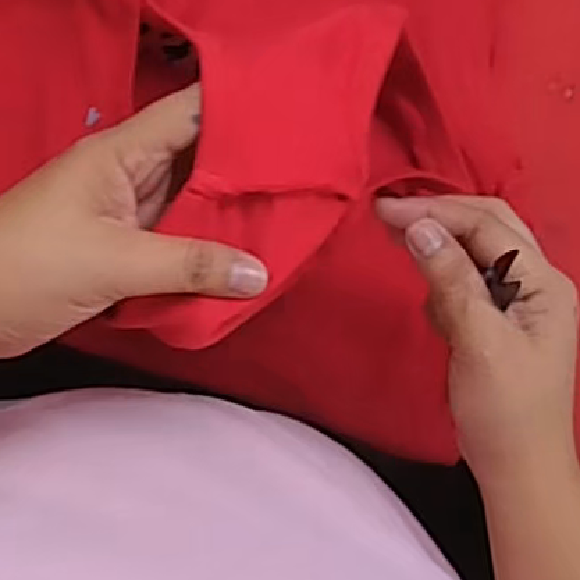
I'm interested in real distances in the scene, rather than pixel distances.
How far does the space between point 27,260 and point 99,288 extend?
0.093 feet

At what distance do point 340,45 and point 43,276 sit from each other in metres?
0.16

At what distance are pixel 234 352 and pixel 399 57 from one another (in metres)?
0.23

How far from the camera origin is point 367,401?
570 millimetres

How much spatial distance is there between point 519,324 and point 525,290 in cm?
1.7

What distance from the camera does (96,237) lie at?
0.32 meters

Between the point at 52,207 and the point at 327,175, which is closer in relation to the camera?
the point at 52,207

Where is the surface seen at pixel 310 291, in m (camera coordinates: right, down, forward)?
(0.016, 0.000, 0.629)

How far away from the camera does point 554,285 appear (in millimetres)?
387

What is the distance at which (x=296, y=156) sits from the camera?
341 mm

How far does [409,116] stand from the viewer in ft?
1.74

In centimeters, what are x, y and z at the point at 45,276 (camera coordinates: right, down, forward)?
(-8.9, -0.6, 31.3)

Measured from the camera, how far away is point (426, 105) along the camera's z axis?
1.718ft

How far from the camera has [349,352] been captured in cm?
59.7

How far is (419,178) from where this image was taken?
0.54 m

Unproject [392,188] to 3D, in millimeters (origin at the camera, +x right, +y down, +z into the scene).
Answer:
(65, -65, 538)

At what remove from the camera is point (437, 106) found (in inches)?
21.02

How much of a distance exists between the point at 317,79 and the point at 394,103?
183 mm

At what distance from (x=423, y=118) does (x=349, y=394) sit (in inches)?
7.39
